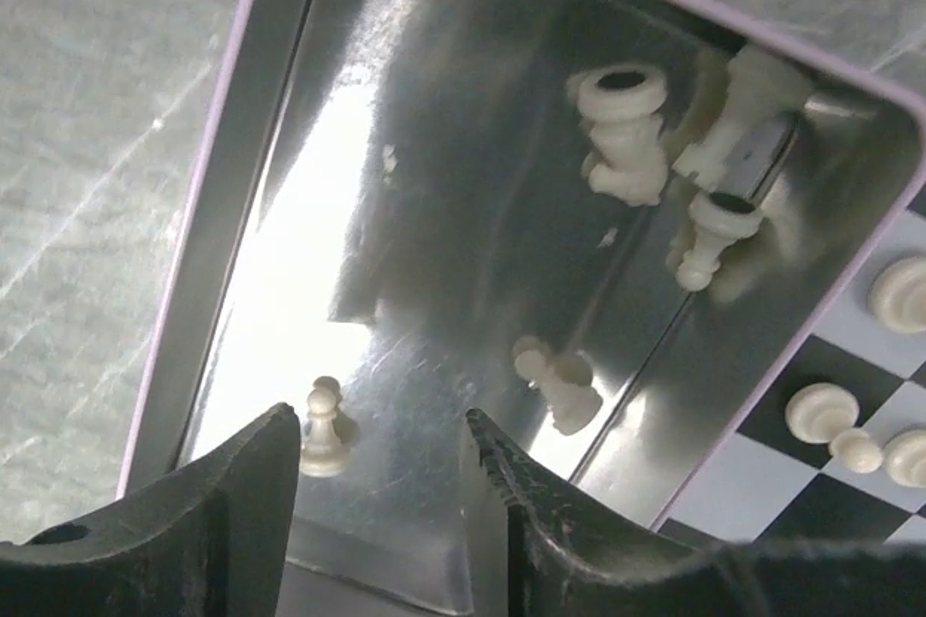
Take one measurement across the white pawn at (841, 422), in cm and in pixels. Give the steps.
True size ≈ 1.3 cm
Opposite edges: (828, 444), (855, 399)
Size in pixels = √((855 − 828)² + (444 − 399)²) = 52 px
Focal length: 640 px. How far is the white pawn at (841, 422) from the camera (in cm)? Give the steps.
Depth = focal length × true size ÷ size in pixels = 640 × 1.3 ÷ 52 = 16.0 cm
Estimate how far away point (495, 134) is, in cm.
15.2
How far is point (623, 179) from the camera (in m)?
0.145
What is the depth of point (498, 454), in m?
0.108
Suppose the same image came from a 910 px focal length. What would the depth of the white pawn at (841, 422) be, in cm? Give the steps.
Depth = focal length × true size ÷ size in pixels = 910 × 1.3 ÷ 52 = 22.8 cm
